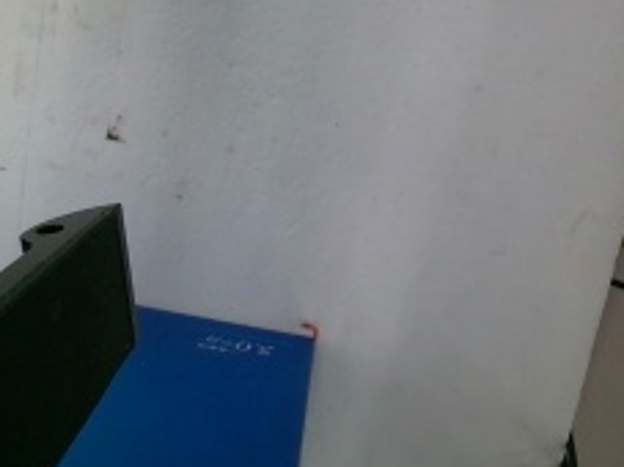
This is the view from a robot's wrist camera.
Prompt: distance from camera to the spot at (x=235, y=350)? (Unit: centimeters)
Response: Around 27.5 centimeters.

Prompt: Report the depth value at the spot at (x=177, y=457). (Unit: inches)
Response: Around 7.7 inches.

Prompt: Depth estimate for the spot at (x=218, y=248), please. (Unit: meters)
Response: Around 0.302 meters.

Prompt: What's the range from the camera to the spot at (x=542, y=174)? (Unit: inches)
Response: Around 11.3 inches.

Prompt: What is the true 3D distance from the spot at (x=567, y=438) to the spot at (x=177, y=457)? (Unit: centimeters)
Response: Around 22.0 centimeters.

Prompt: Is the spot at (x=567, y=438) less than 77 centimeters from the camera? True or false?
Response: True.

